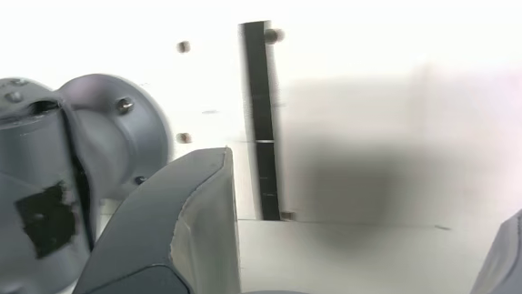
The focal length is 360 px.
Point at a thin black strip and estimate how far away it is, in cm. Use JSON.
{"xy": [254, 40], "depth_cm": 23.2}
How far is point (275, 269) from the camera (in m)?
0.314
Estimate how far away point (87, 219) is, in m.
0.221
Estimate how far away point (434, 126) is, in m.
0.229
